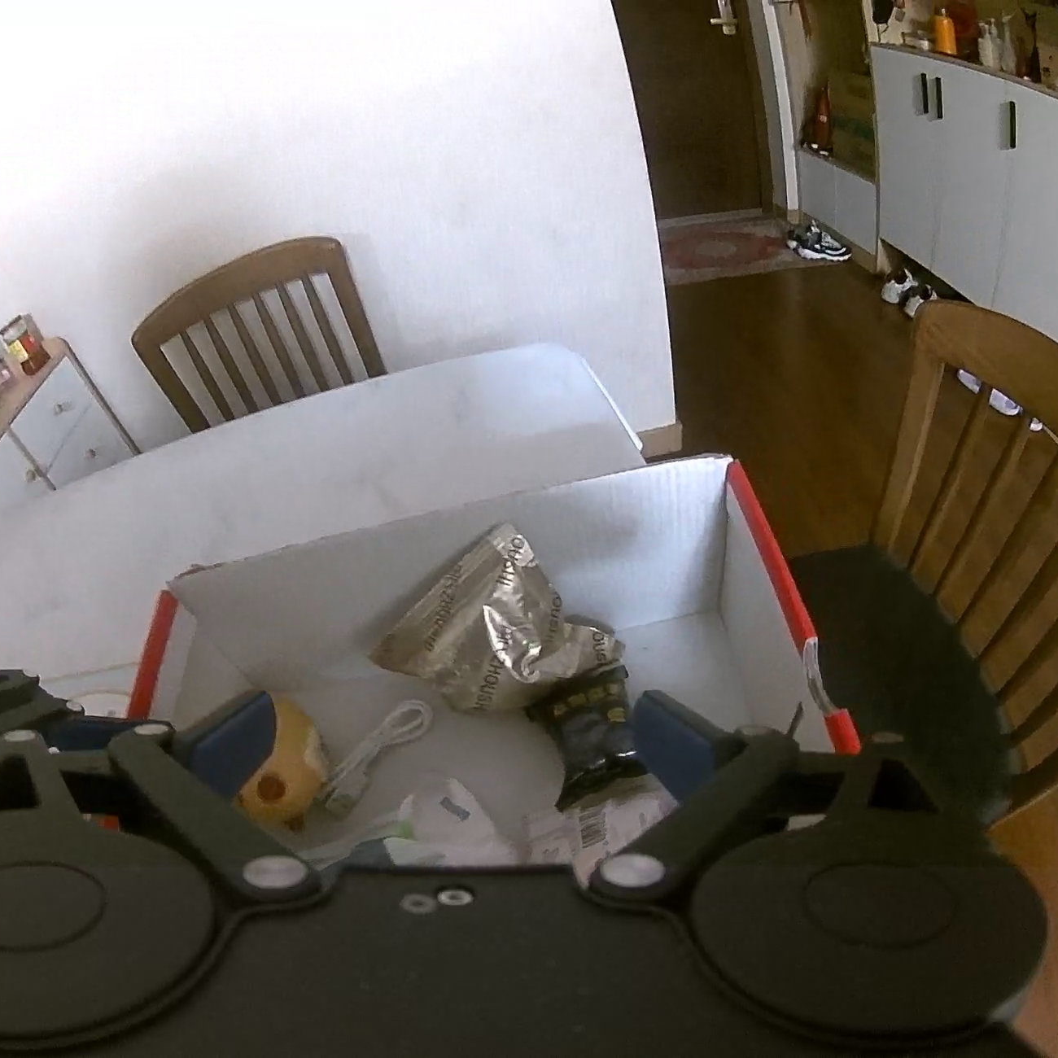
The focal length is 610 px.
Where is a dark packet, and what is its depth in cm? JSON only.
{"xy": [588, 725], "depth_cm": 25.7}
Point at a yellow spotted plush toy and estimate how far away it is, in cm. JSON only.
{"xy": [283, 774], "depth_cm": 27.1}
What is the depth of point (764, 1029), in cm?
3.3
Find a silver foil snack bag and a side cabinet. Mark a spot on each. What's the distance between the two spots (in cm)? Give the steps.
Silver foil snack bag: at (487, 627), depth ≈ 26.9 cm
Side cabinet: at (23, 416), depth ≈ 96.8 cm
Offset across the image ≈ 94.7 cm
Depth offset = 96.8 - 26.9 = 69.9 cm
Straight-line distance = √(offset across the image² + depth offset²) = √(94.7² + 69.9²) = 117.7 cm
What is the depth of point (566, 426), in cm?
45.1
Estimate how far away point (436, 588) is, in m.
0.275
